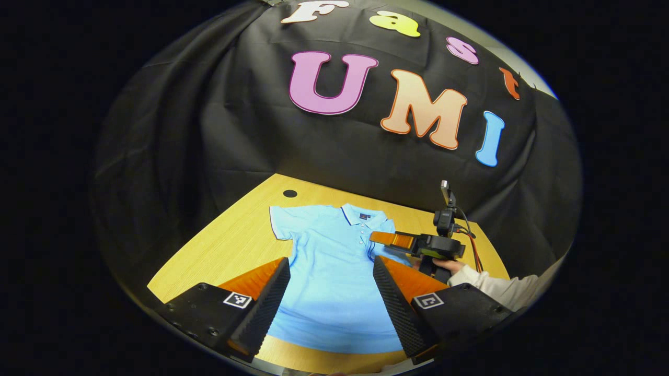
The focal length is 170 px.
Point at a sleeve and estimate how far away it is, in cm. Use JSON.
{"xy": [291, 220], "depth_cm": 46.9}
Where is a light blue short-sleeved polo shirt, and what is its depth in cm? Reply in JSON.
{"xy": [331, 319], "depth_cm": 22.6}
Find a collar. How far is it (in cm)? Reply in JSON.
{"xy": [352, 210], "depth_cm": 54.4}
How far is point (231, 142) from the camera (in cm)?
60.1
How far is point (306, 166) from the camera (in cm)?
64.9
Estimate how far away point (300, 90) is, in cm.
49.3
